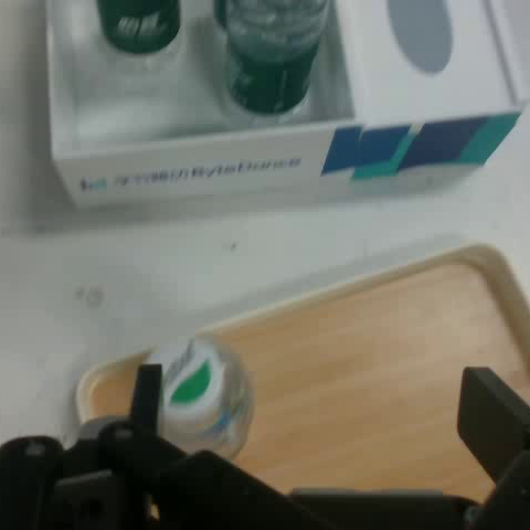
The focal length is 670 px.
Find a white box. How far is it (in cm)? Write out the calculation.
Location: (402, 99)
Endpoints: (51, 102), (526, 102)
Size in pixels = 526 - 51 = 475 px
True size: about 30.4 cm
Distance = focal length * true size / size in pixels = 670 * 30.4 / 475 = 42.9 cm
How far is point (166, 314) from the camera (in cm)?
46.6
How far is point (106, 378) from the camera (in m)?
0.451
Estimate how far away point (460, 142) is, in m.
0.455
